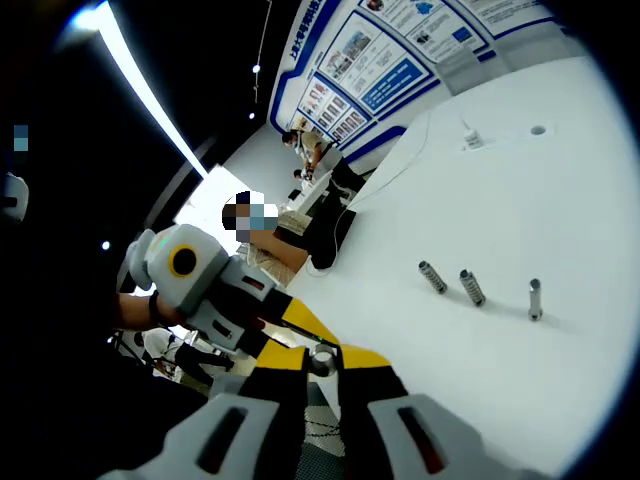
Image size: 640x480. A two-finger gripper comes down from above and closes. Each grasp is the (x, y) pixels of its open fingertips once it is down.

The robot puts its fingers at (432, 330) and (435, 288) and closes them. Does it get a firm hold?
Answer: No

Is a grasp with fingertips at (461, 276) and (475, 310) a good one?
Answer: Yes

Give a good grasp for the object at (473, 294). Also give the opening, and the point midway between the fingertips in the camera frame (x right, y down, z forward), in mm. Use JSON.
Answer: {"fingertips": [[454, 282], [494, 298]], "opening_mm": 58, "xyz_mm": [156, 44, 177]}

